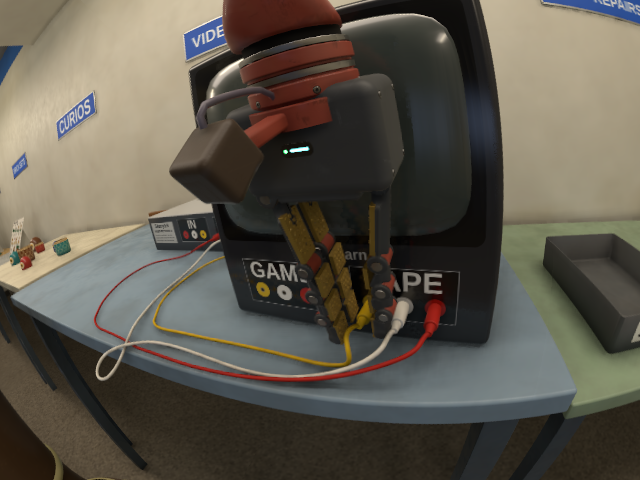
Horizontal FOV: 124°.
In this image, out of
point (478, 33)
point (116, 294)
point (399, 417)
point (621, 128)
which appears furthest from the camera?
point (621, 128)

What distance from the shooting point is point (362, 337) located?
0.955 ft

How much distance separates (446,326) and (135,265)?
26.65 inches

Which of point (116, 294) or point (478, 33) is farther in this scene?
point (116, 294)

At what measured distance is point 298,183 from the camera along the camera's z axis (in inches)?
6.33

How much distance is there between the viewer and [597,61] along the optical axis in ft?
1.633

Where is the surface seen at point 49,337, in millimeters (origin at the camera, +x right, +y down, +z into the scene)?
(-825, 297, 603)

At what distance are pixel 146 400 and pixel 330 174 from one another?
1.648 m

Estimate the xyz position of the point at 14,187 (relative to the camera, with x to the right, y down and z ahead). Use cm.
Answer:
(-283.0, -48.6, 167.0)

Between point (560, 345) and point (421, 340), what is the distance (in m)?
0.282

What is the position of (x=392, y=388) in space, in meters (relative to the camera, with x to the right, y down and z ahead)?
(0.060, 0.122, 0.219)

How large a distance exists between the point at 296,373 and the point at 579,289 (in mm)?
453

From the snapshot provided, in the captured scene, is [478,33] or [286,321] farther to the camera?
[286,321]

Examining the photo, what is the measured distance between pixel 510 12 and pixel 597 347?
34.12 inches

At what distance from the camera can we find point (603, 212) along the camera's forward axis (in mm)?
651

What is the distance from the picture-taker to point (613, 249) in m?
0.429

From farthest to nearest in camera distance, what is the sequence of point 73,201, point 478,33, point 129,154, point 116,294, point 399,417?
point 73,201 → point 129,154 → point 116,294 → point 399,417 → point 478,33

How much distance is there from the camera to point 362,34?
0.612ft

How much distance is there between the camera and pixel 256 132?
0.376ft

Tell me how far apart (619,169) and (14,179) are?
3898mm

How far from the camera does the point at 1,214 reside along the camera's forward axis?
2.033m

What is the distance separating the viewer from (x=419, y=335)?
26.3cm
